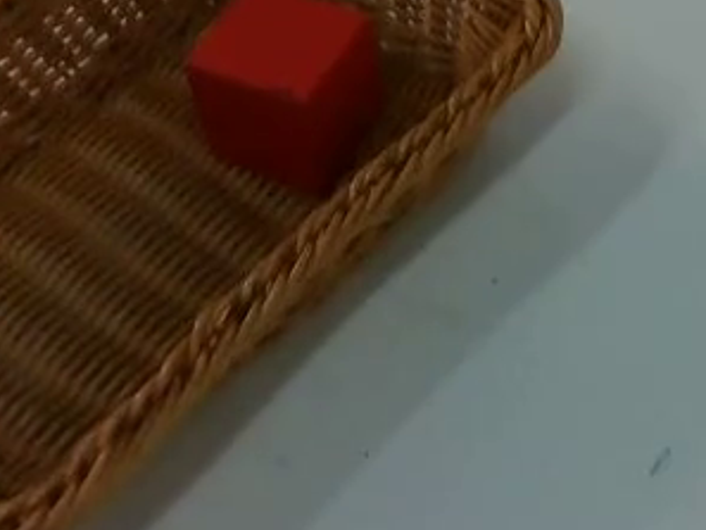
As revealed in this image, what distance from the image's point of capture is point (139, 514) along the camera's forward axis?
489 millimetres

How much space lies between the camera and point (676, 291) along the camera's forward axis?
0.516 meters

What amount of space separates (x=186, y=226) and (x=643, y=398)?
18.1cm

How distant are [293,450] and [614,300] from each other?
0.127m

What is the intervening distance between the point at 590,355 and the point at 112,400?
0.166 m

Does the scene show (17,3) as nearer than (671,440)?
No

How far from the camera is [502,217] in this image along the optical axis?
54.8 centimetres

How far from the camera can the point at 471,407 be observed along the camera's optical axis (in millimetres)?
497

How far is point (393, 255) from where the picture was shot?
54.3 cm

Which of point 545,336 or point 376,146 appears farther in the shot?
point 376,146

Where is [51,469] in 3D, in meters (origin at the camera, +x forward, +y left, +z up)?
(0.489, 0.099, -0.068)

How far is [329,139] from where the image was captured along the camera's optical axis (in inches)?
20.81

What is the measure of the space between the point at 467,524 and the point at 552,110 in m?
0.188

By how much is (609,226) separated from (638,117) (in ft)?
0.186

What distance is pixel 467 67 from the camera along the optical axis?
0.567 meters

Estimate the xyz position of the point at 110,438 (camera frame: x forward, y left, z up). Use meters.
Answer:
(0.440, 0.072, -0.052)

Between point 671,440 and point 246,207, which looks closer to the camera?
point 671,440

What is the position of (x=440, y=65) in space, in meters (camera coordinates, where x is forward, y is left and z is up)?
(0.580, -0.035, 0.079)

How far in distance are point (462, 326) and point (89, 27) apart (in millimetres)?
195

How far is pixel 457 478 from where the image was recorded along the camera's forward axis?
48.0 centimetres

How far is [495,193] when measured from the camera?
0.556 meters
